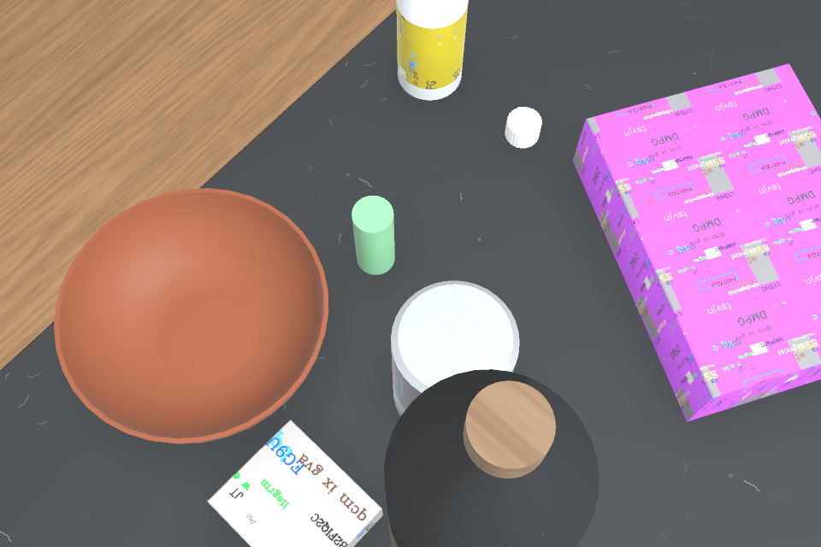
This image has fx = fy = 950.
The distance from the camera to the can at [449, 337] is 54 cm.
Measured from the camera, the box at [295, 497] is 59 cm away.
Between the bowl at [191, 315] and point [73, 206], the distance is 108 cm.
